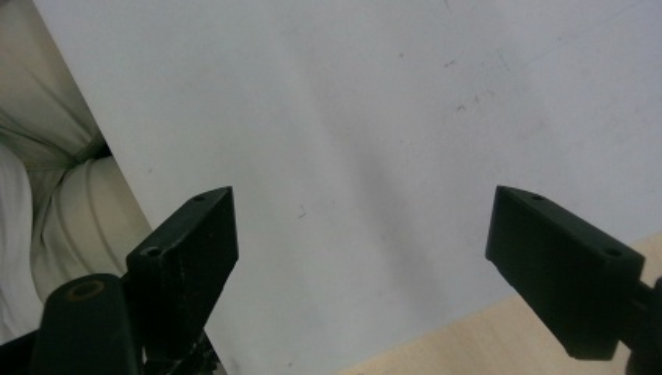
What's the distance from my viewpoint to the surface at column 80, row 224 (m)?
about 0.358 meters
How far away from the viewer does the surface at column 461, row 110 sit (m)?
about 0.202 meters
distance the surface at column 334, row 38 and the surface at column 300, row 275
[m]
about 0.151 meters
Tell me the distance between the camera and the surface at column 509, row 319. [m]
about 0.217 meters
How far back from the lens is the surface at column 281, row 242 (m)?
about 0.221 meters
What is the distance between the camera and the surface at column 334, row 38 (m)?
about 0.207 meters
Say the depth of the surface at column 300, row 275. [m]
about 0.222 meters
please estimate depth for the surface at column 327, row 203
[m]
about 0.216 meters
